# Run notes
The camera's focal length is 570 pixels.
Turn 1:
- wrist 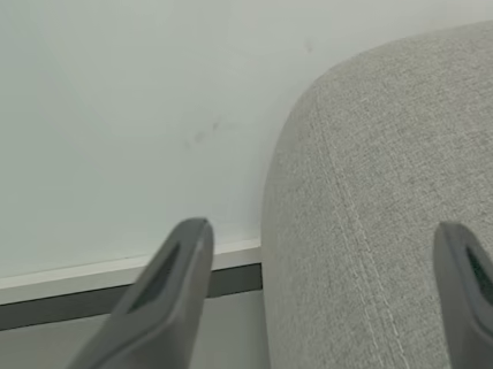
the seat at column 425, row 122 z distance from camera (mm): 246
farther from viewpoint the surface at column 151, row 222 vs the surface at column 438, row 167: surface at column 151, row 222
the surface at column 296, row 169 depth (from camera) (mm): 295
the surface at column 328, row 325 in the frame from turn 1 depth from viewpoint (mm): 209
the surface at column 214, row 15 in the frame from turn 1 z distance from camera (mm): 460
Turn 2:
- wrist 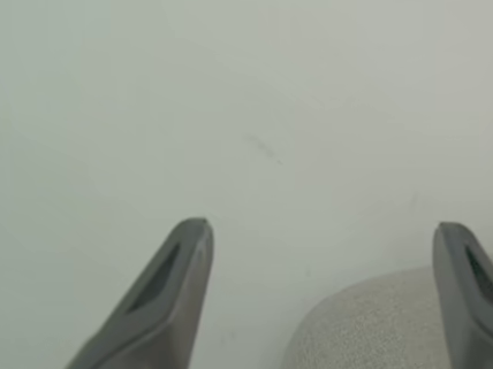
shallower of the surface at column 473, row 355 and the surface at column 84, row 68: surface at column 473, row 355
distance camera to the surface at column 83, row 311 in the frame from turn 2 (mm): 626
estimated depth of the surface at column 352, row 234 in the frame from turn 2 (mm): 610
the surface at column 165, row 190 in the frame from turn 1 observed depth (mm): 556
